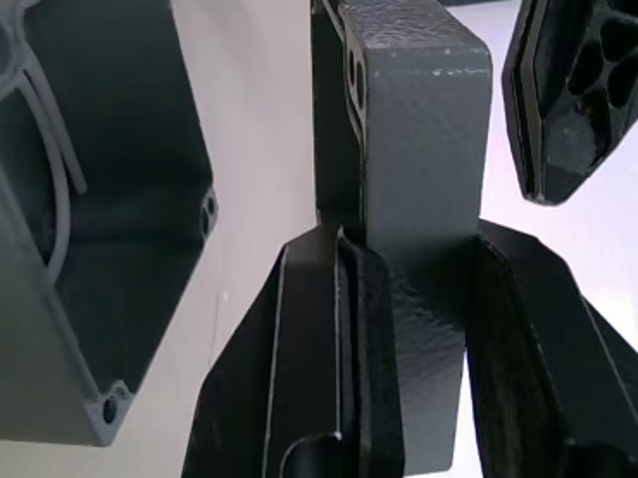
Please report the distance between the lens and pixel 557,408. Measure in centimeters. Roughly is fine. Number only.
6
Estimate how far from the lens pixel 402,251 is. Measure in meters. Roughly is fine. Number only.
0.09
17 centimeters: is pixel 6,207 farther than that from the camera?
No
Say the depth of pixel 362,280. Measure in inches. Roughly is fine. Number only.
3
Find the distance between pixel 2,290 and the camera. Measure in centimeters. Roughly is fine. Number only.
9
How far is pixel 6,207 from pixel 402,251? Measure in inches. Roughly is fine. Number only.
2
